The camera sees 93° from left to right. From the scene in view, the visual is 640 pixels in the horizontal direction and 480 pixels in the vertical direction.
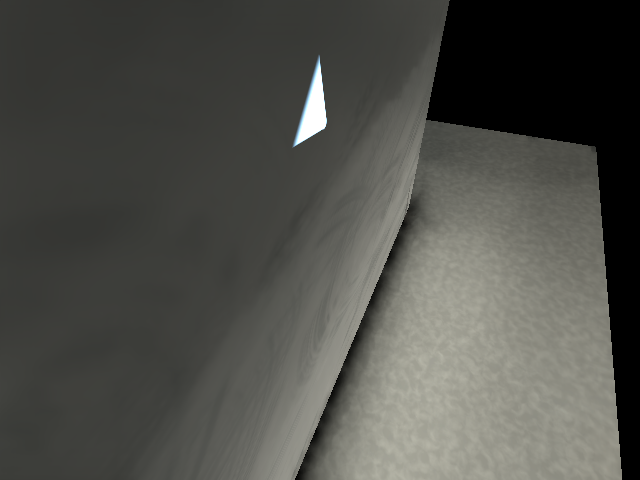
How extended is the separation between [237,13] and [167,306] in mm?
342

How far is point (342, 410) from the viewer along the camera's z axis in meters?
1.653

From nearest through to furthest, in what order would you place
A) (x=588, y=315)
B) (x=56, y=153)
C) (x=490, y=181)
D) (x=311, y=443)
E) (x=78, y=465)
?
(x=56, y=153), (x=78, y=465), (x=311, y=443), (x=588, y=315), (x=490, y=181)

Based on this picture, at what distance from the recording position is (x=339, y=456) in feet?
5.014

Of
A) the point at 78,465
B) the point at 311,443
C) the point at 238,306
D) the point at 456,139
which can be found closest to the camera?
the point at 78,465

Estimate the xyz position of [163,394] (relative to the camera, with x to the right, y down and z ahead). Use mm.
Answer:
(-209, 207, 410)

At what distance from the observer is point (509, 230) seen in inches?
90.48

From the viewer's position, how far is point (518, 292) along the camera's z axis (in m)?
1.985

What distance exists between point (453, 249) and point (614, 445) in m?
1.269

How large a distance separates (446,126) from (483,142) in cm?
41.9

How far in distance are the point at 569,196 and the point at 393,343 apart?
192.7cm

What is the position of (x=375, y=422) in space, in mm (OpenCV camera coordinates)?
(290, 954, 1605)

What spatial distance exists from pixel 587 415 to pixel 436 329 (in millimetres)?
790

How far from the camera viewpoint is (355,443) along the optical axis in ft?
5.105

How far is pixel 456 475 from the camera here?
1.444m

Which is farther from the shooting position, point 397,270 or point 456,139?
point 456,139

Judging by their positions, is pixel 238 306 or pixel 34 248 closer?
pixel 34 248

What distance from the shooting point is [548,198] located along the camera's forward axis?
2.461 metres

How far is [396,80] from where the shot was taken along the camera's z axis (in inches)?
39.82

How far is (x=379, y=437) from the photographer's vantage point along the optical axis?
61.53 inches

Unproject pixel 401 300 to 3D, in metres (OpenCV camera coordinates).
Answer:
(0.537, 0.398, 2.022)

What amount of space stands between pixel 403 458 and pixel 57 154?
180.8 cm

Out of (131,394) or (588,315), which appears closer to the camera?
(131,394)
